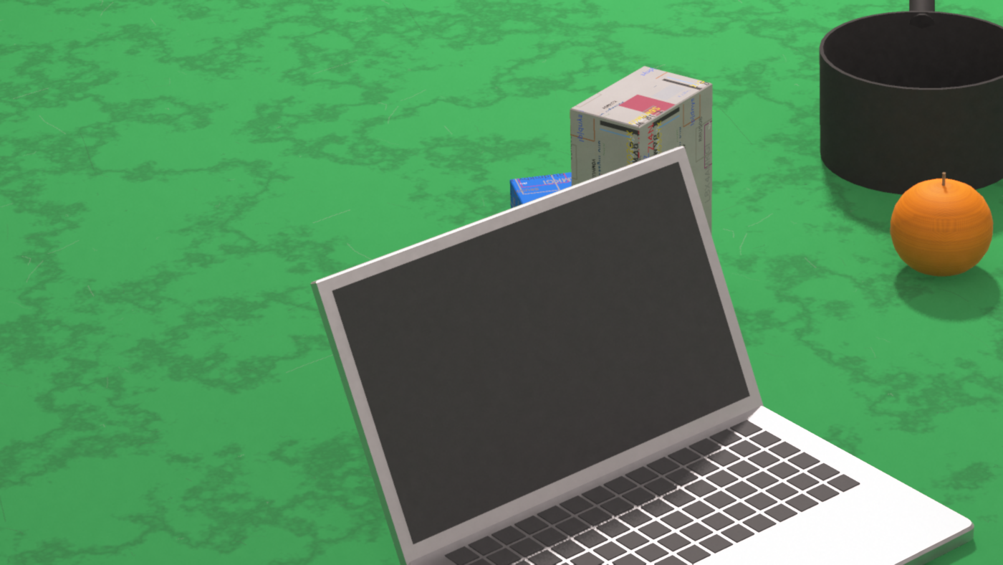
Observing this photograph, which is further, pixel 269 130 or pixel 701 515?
pixel 269 130

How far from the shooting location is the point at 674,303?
191.0cm

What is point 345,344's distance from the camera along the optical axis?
5.798ft

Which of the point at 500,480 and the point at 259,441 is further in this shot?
the point at 259,441

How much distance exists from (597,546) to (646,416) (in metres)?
0.133

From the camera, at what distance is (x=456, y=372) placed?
71.25 inches

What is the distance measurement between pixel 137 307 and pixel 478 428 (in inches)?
16.47

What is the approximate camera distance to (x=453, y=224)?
2.245 meters

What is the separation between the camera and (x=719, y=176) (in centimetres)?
231.0

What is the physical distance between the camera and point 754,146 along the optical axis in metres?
2.360

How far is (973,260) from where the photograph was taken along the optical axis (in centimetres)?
211.0

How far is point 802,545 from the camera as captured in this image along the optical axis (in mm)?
1783

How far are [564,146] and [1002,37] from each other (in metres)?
0.379

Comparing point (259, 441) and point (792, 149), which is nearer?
point (259, 441)

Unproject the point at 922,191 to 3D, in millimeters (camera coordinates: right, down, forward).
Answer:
(320, -69, 2112)

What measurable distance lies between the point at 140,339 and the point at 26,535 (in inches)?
10.84

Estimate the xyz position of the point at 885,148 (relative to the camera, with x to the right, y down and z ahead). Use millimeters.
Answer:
(312, -108, 2254)

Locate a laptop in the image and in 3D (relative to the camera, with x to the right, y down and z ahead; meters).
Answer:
[594, 399], at (0.062, 0.078, 1.867)
